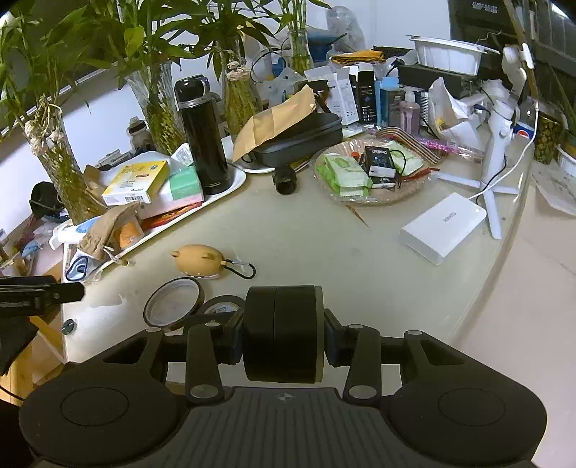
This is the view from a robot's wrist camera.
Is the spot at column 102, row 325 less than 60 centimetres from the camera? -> Yes.
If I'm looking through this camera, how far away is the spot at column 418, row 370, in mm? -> Approximately 62 millimetres.
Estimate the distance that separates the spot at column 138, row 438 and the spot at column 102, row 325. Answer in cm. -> Approximately 38.2 centimetres.
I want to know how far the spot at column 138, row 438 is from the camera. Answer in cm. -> Approximately 3.7 centimetres.
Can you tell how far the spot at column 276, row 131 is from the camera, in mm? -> Approximately 477 millimetres.
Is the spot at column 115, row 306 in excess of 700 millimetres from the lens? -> No.
